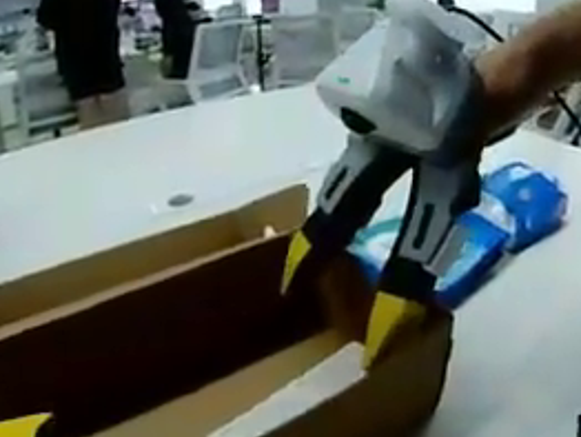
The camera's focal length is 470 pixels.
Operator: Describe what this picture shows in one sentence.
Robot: A hand-held gripper with yellow-tipped fingers is at the edge of an open brown cardboard box on a white table, with a blue and white package beside it and chairs and a person in the background.
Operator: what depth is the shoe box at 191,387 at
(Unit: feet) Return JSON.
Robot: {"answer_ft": 1.1}
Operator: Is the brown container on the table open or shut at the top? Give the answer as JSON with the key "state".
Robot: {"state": "open"}
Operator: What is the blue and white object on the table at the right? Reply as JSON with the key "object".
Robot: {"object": "soft plastic package"}
